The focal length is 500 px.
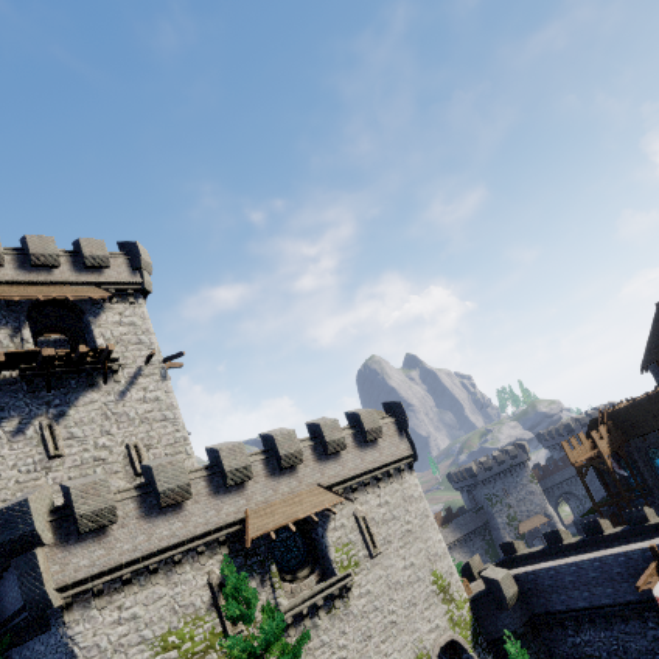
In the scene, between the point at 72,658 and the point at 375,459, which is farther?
the point at 375,459

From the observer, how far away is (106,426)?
27.8 meters

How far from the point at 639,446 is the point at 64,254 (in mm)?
50364

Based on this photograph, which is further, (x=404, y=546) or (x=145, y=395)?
(x=145, y=395)

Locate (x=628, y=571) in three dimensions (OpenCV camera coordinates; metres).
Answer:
(15.94, 12.91, 23.64)

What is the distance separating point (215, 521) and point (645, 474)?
140 feet

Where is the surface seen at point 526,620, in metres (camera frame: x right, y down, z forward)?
(11.98, 17.79, 27.56)

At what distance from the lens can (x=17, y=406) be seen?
26.2 m

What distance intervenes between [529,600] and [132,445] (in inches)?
987

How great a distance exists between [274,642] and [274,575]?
5.40 metres

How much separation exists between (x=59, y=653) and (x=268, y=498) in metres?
9.49

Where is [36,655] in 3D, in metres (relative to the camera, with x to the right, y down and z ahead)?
(-11.78, 13.39, 20.95)

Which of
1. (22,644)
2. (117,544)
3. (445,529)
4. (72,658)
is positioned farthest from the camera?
(445,529)

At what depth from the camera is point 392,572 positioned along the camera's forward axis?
26.0 meters

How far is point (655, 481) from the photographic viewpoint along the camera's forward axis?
4407cm

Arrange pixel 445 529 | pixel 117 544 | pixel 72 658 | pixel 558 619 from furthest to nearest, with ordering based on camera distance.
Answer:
pixel 445 529 > pixel 558 619 > pixel 117 544 > pixel 72 658

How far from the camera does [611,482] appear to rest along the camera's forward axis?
155 feet

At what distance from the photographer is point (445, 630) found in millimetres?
25904

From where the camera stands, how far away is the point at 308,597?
22438mm

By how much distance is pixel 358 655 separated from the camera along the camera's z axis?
74.6 ft

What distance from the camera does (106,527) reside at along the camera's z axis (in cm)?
2003

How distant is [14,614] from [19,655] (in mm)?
5635

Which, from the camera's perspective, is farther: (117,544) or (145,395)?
(145,395)
